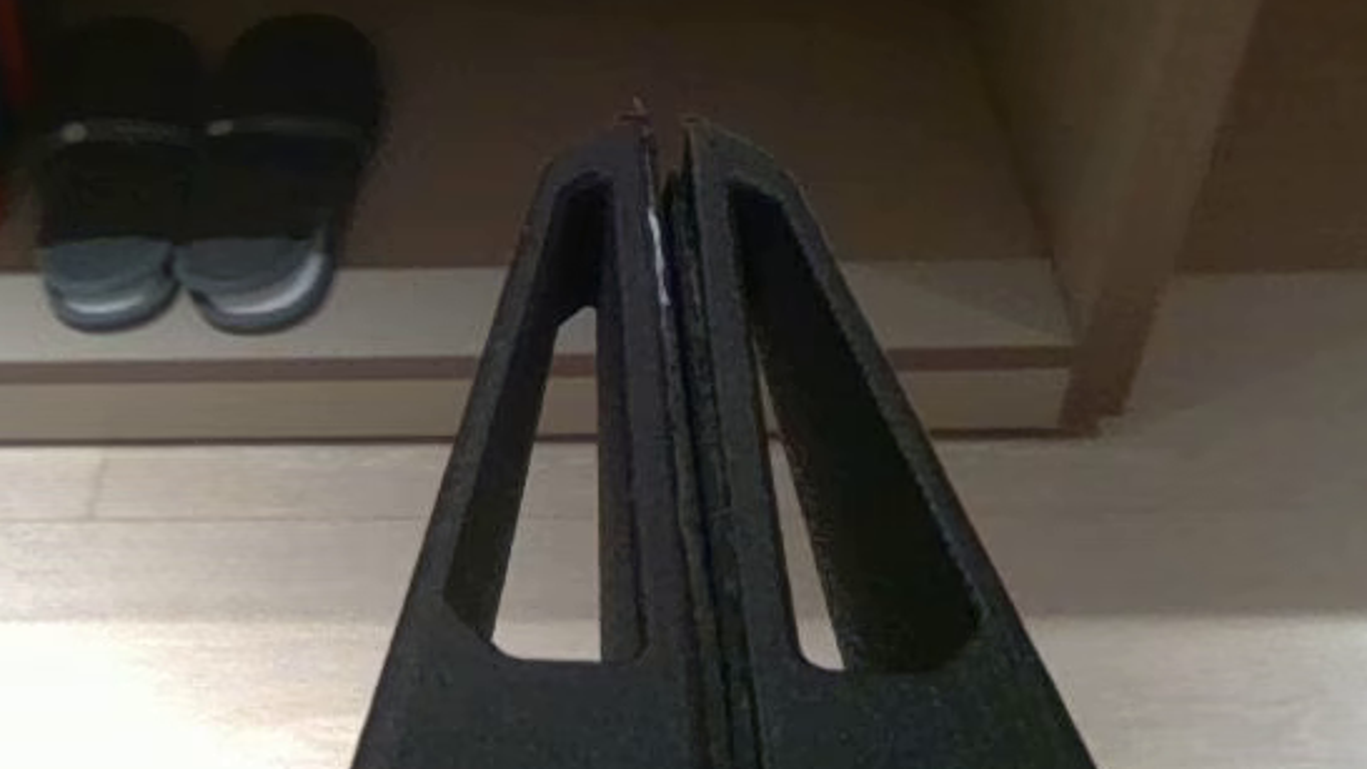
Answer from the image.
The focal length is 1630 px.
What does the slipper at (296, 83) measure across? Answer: 99 millimeters
